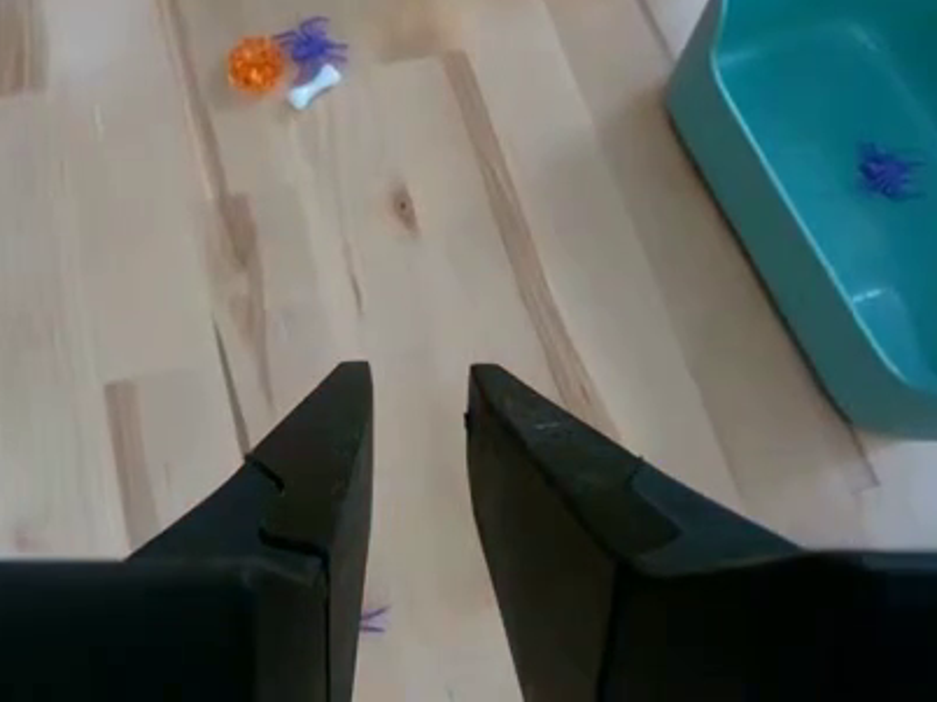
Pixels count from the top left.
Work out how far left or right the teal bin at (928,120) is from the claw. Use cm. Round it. right by 24
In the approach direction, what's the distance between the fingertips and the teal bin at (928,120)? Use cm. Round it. 24
